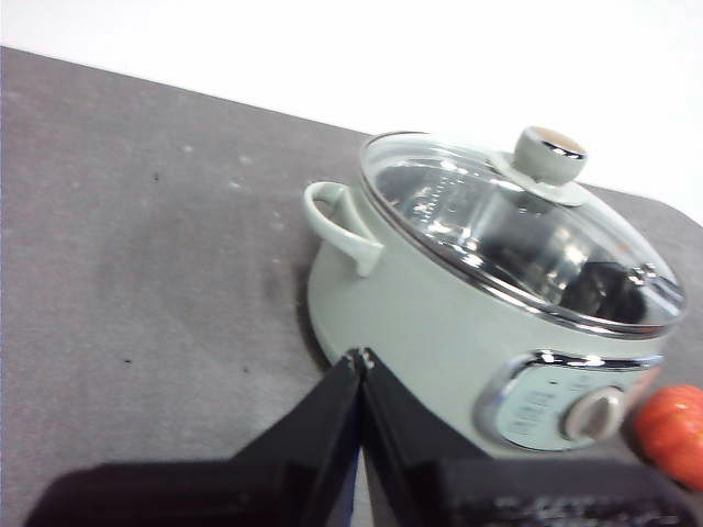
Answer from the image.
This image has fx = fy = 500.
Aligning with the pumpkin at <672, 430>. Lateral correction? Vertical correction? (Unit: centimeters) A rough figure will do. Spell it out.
right twenty-four centimetres and down eighteen centimetres
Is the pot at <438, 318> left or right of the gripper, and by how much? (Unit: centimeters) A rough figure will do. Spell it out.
right four centimetres
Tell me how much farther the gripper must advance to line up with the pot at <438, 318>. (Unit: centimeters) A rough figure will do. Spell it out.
thirteen centimetres
